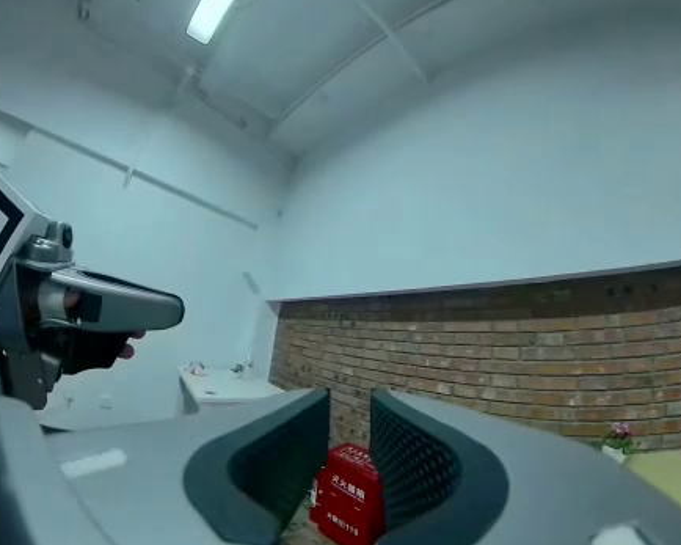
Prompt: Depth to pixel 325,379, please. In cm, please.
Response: 153 cm

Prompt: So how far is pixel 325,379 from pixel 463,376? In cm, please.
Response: 92 cm

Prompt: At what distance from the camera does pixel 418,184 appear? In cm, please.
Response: 126 cm

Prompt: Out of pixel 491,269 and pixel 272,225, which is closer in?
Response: pixel 491,269

